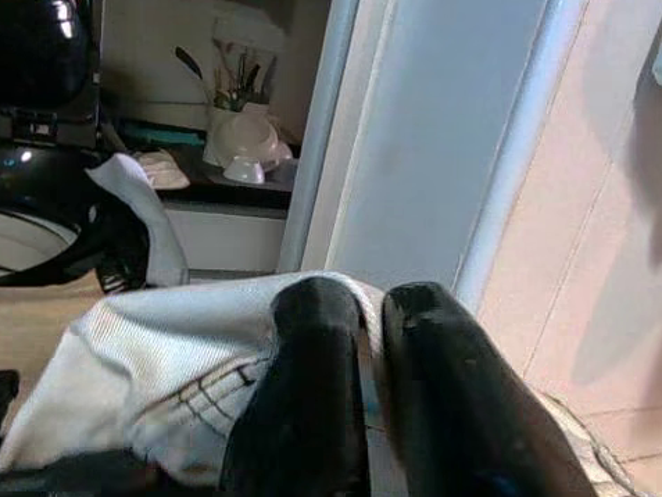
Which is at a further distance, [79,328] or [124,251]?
[124,251]

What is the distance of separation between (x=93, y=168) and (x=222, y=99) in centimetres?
65.7

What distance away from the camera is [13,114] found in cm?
65.6

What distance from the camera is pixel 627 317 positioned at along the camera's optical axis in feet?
1.145

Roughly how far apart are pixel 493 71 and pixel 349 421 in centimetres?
25.5

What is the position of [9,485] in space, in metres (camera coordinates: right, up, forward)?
(-0.092, -0.068, 0.159)

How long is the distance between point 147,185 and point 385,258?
32.3 centimetres

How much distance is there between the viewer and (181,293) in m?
0.138

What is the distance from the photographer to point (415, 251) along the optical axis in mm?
328

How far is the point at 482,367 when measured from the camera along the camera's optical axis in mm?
70

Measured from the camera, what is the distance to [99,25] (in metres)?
0.682

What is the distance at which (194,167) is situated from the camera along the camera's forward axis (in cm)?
116.4

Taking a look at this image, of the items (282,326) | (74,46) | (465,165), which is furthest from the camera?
(74,46)

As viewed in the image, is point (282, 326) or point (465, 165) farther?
point (465, 165)

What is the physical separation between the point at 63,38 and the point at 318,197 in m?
0.435

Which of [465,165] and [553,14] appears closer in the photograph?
[553,14]

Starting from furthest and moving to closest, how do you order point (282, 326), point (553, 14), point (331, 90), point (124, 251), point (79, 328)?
point (124, 251) > point (331, 90) > point (553, 14) > point (79, 328) > point (282, 326)

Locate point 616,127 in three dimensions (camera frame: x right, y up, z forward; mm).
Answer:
(141, 60, 285)

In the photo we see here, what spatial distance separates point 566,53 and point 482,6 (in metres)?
0.056

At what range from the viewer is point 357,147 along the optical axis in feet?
1.254

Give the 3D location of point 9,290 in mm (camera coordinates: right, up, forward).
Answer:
(-256, -33, 443)

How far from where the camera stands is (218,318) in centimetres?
13.0

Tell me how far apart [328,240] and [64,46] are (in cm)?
45.2
